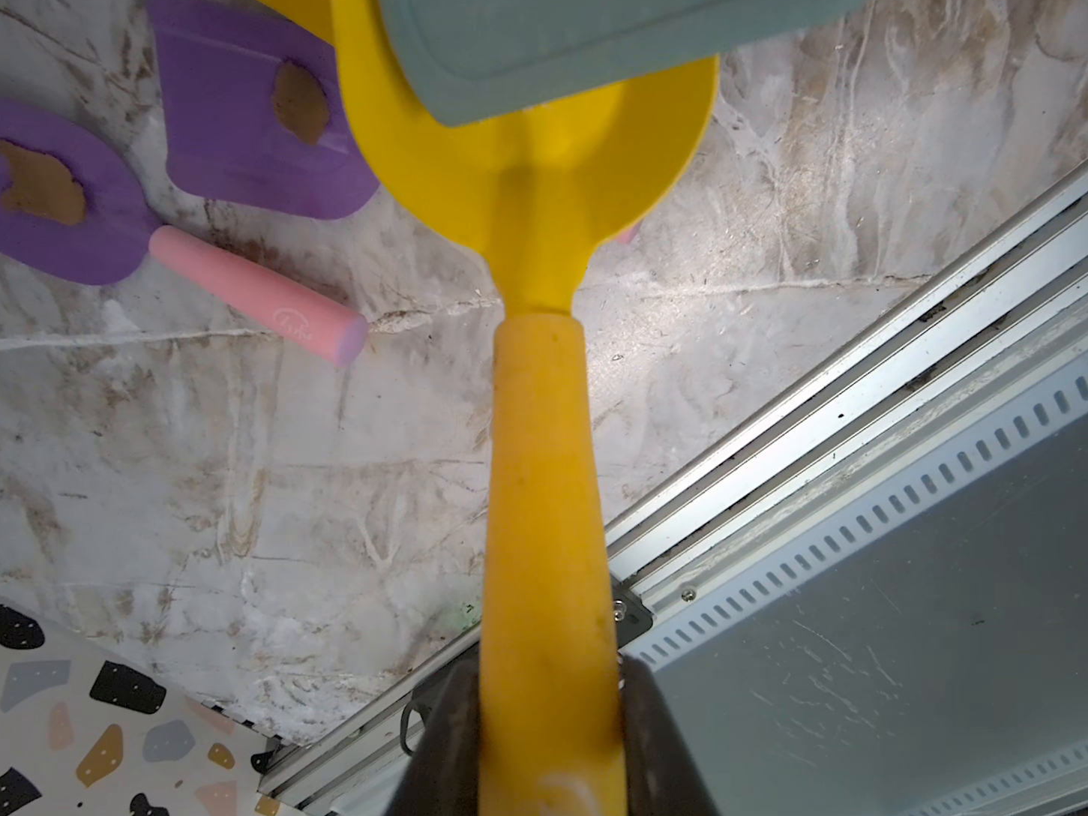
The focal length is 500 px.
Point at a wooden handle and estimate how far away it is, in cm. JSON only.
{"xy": [554, 764], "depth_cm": 7.3}
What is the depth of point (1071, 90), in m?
0.216
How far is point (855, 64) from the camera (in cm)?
21.2
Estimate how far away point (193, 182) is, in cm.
21.3
